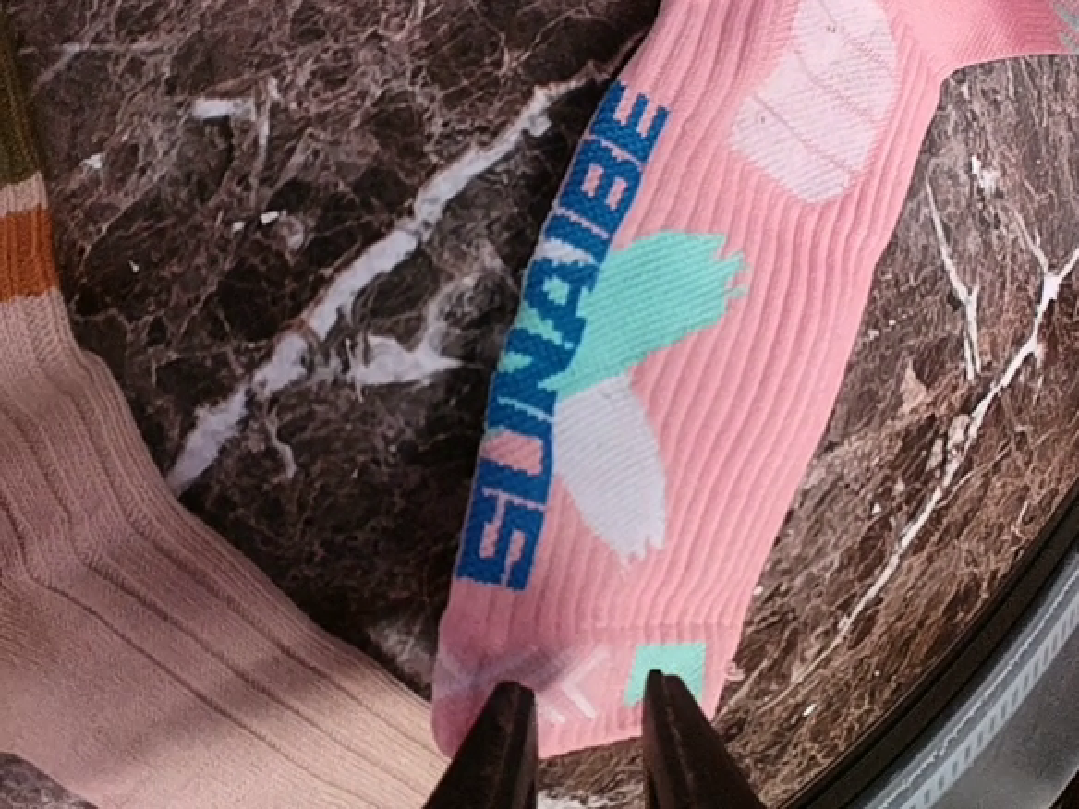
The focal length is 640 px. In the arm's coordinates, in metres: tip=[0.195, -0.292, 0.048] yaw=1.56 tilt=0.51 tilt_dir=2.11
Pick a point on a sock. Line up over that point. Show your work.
Sock: pixel (721, 226)
Where the gripper would land: (538, 638)
Error right in the picture ≈ 0.041 m
Error up in the picture ≈ 0.075 m
Picture right, in the arm's axes = (cos(yaw), sin(yaw)) = (cos(1.56), sin(1.56)) = (0.011, 1.000)
Picture up, in the arm's axes = (-sin(yaw), cos(yaw)) = (-1.000, 0.011)
Move = error right * picture right + error up * picture up = 0.041 * (0.011, 1.000) + 0.075 * (-1.000, 0.011) = (-0.075, 0.042) m
New position = tip + move = (0.195, -0.292) + (-0.075, 0.042) = (0.120, -0.250) m
Length of the move = sqrt((-0.075)^2 + 0.042^2) = 0.086 m
Lined up already (within 0.02 m)? 0.086 >= 0.02, so no
